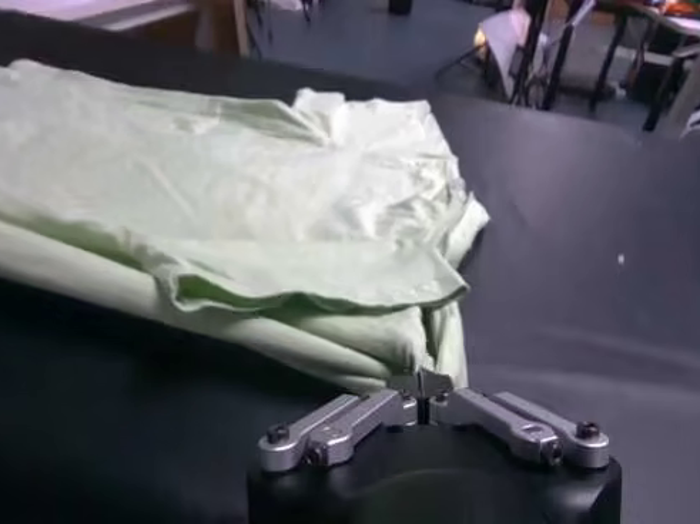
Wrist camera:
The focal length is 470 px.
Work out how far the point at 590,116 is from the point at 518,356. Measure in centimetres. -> Approximately 309.0 centimetres.
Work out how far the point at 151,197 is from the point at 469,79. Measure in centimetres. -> Approximately 330.9 centimetres.
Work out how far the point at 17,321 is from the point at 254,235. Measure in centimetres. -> Approximately 14.3 centimetres.
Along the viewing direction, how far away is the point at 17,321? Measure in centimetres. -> Approximately 29.0 centimetres.
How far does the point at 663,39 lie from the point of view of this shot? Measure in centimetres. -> Approximately 307.1 centimetres.
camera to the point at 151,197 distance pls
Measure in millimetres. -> Approximately 338 millimetres.
